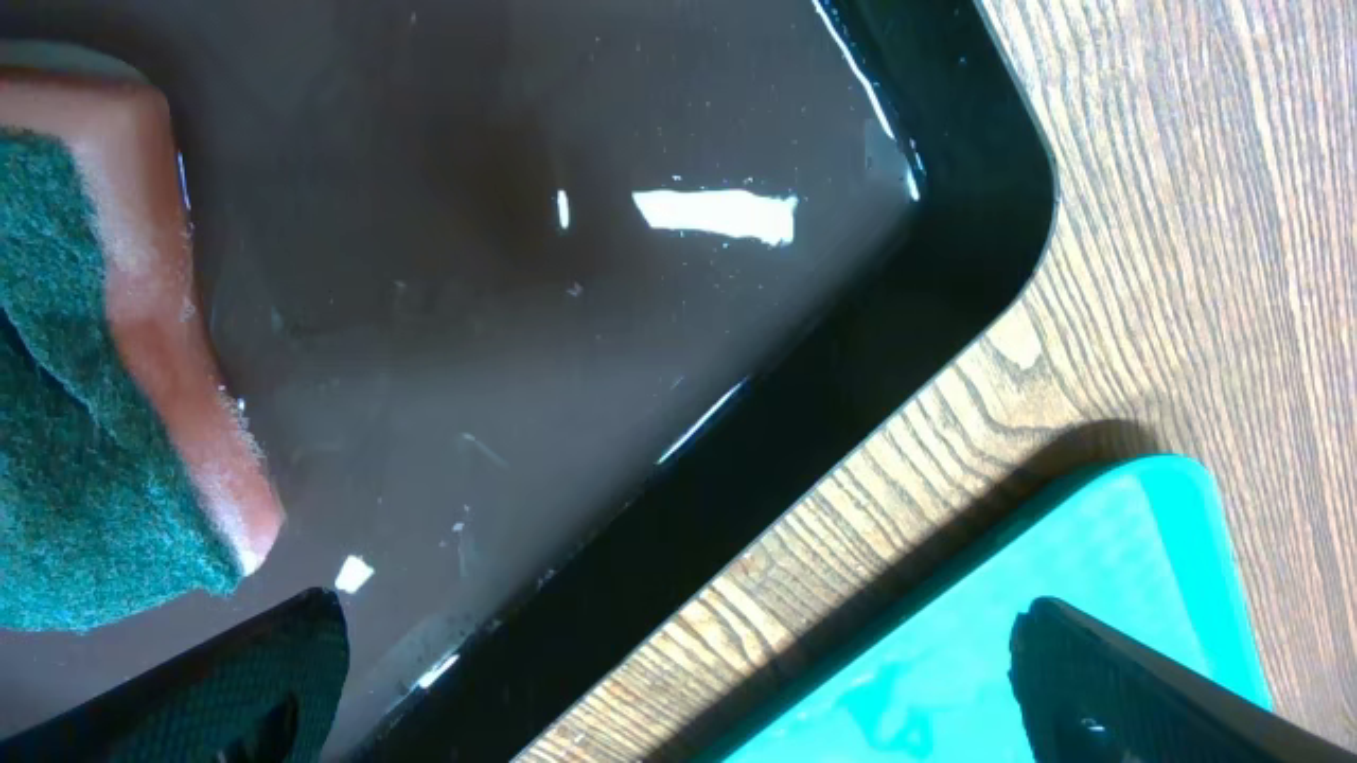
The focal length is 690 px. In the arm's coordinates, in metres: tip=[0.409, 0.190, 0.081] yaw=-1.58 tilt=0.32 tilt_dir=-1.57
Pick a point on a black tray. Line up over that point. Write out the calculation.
Black tray: at (635, 382)
Going straight down, the gripper lands at: (568, 377)
Offset right in the image ~ 0.016 m
Offset up in the image ~ -0.003 m
Image right, in the arm's axes = (cos(yaw), sin(yaw)) = (cos(-1.58), sin(-1.58)) = (-0.009, -1.000)
Image up, in the arm's axes = (-sin(yaw), cos(yaw)) = (1.000, -0.009)
Move = offset right * image right + offset up * image up = 0.016 * (-0.009, -1.000) + (-0.003) * (1.000, -0.009) = (-0.003, -0.016) m
Goal = tip + move = (0.409, 0.190) + (-0.003, -0.016) = (0.406, 0.174) m
Length of the move = sqrt((-0.003)**2 + (-0.016)**2) = 0.016 m
Lined up before moving (within 0.02 m)? 0.016 < 0.02, so yes
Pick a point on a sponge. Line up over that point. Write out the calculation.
Sponge: at (87, 424)
Going straight down, the gripper lands at: (568, 377)
Offset right in the image ~ -0.086 m
Offset up in the image ~ 0.013 m (measured parallel to the ground, though from here the point appears below the landing spot)
Image right, in the arm's axes = (cos(yaw), sin(yaw)) = (cos(-1.58), sin(-1.58)) = (-0.009, -1.000)
Image up, in the arm's axes = (-sin(yaw), cos(yaw)) = (1.000, -0.009)
Move = offset right * image right + offset up * image up = -0.086 * (-0.009, -1.000) + 0.013 * (1.000, -0.009) = (0.014, 0.086) m
Goal = tip + move = (0.409, 0.190) + (0.014, 0.086) = (0.423, 0.276) m
Length of the move = sqrt(0.014**2 + 0.086**2) = 0.087 m
Lined up before moving (within 0.02 m)? 0.087 >= 0.02, so no
